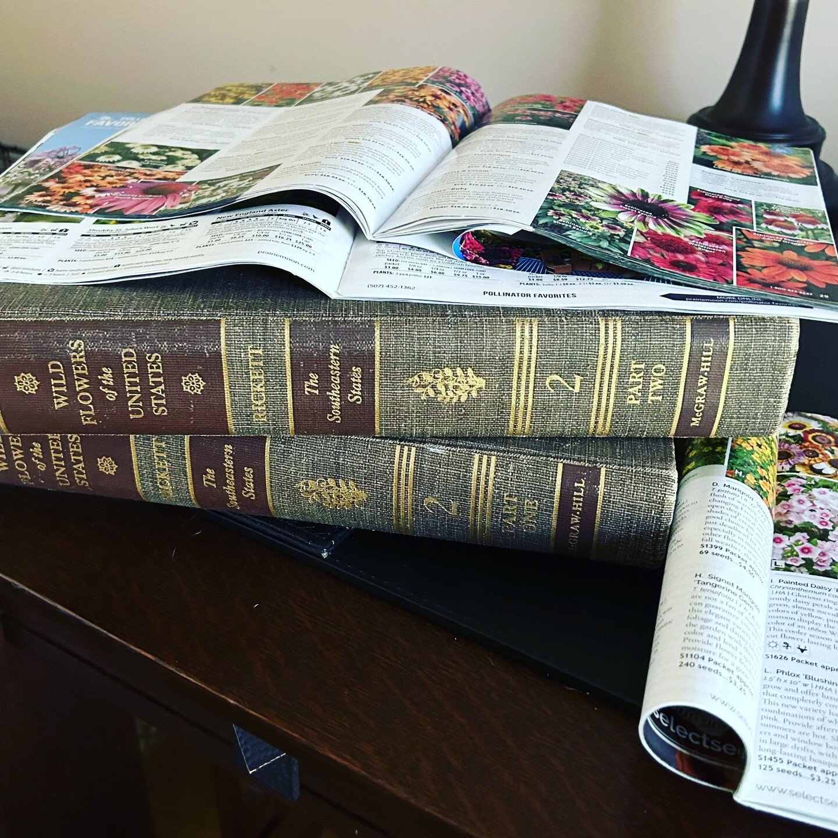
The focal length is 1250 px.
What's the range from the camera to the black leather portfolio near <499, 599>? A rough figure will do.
~51 cm.
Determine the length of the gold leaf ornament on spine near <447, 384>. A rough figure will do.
~3 cm.
